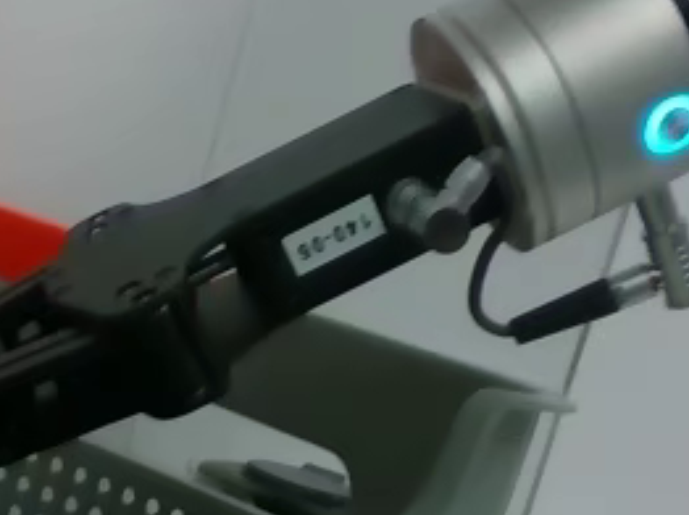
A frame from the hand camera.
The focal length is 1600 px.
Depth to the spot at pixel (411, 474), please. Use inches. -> Around 17.3in
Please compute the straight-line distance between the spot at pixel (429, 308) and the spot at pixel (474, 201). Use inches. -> Around 17.6in
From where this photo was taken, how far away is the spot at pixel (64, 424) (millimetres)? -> Around 384mm
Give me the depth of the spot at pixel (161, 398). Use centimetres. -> Around 37.4cm
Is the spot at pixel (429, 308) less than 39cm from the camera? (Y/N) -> N
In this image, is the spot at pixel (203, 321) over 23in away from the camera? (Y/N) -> N
